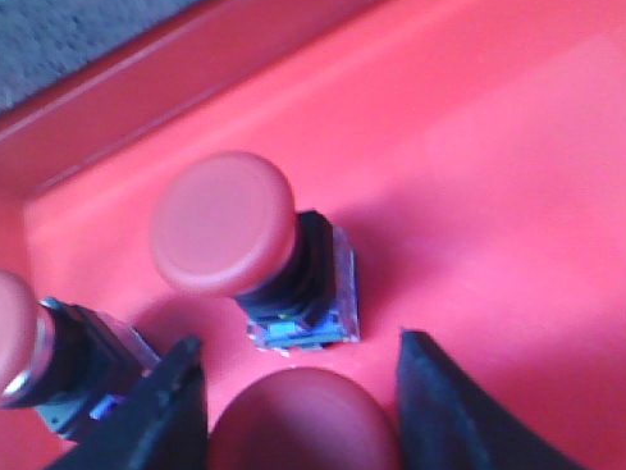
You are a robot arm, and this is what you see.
What distance separates pixel (39, 255) from pixel (55, 340) in meters? Tell me briefly. 0.104 m
Could you estimate how far pixel (39, 255) is from the camera in meters? Tell me briefly. Around 0.263 m.
how much further back is pixel (373, 62) compared to pixel (104, 31)
(Unit: meters) Tell me briefly. 0.038 m farther.
what depth is pixel (55, 340) at
(Unit: meters) Tell me briefly. About 0.171 m.
Can you estimate how far pixel (254, 263) is from pixel (373, 62) in meters? Tell me briefly. Close to 0.135 m.
At what distance from the camera does pixel (474, 360) appear in meters? Tell me briefly. 0.195 m or so.
Distance of pixel (254, 263) from the lens in meters? Tell me briefly. Pixel (254, 263) sits about 0.144 m away.
